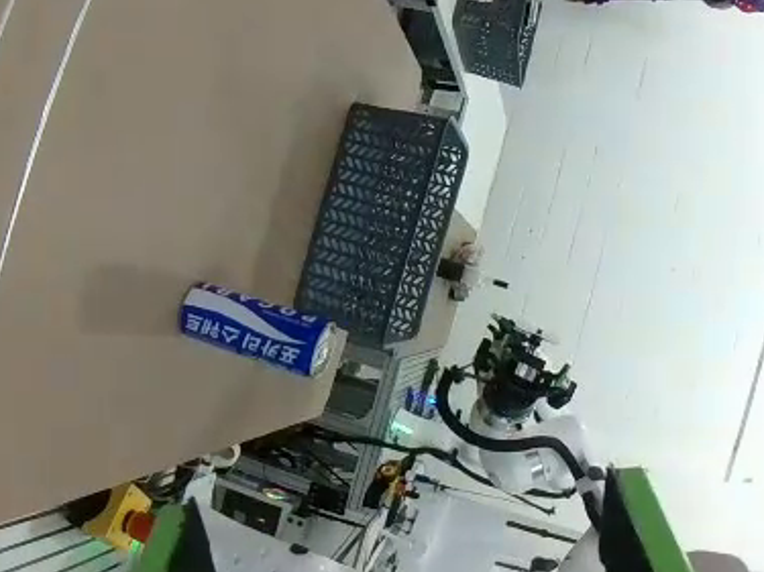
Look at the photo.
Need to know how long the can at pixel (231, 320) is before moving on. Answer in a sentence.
The physical length of the can at pixel (231, 320) comes to roughly 14.2 centimetres.
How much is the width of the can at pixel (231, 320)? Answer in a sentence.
For the can at pixel (231, 320), the width is 4.8 centimetres.
